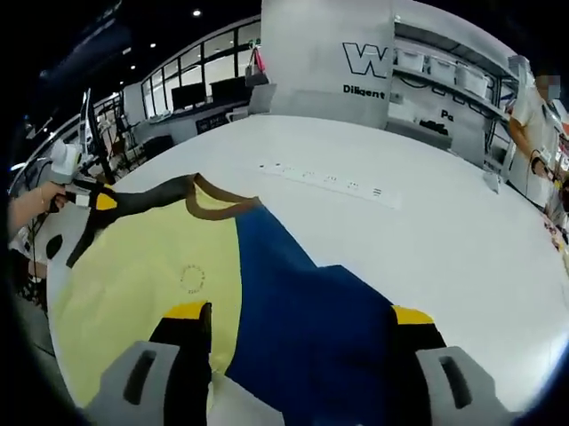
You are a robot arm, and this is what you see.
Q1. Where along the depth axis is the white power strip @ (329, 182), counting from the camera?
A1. About 316 millimeters

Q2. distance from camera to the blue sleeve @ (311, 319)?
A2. About 141 millimeters

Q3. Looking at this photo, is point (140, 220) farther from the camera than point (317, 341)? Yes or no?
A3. Yes

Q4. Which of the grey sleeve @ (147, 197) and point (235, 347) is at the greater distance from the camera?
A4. The grey sleeve @ (147, 197)

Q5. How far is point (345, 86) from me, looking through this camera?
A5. About 1842 millimeters

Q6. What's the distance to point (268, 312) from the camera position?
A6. About 146 millimeters

